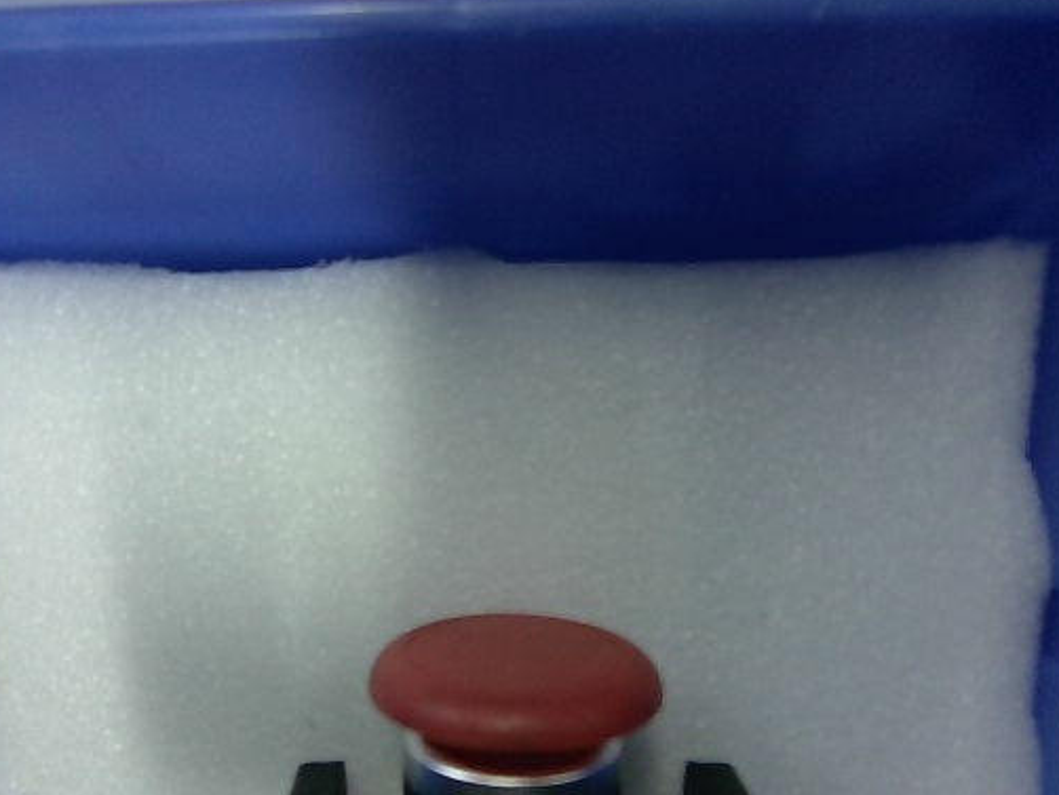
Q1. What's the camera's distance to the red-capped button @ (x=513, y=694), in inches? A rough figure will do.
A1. 5

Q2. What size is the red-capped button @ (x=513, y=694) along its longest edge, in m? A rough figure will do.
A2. 0.04

